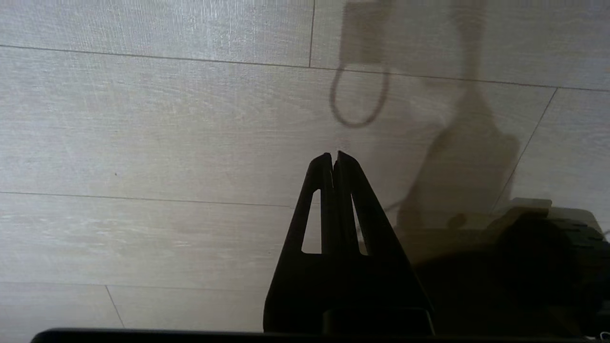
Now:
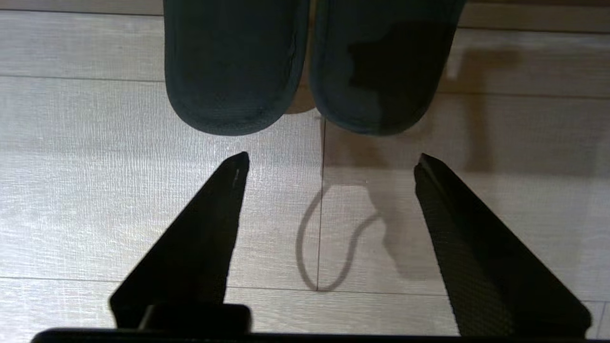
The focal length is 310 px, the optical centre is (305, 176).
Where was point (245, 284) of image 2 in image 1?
[241, 58]
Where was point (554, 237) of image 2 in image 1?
[527, 21]
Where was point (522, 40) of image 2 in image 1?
out of view
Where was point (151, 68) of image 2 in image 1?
out of view
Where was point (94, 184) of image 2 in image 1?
out of view
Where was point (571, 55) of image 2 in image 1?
out of view
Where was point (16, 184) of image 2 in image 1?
out of view
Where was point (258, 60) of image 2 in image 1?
out of view
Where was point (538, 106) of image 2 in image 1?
out of view
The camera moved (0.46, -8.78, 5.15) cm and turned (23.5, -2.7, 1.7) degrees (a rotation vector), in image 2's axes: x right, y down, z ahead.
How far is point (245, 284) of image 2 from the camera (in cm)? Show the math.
In image 1: (241, 58)
Lens distortion: small
With the camera's turn undone = (241, 58) rotated by (-23.5, 2.7, -1.7) degrees = (258, 192)
Disparity in y = 192 − 284 = -92 px
Pixels from centre = 192 − 176 = 16 px
Depth = (focal length × move down − pixels from centre × move ahead) / disparity = (310 × (-8.78) − 16 × 5.15) / (-92) = (-2721.8 − 82.4) / (-92) = -2804.2 / (-92) = 30.5 cm
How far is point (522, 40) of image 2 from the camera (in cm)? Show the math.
In image 1: out of view, so can't triangulate
Depth by eye ≈ 26.0 cm
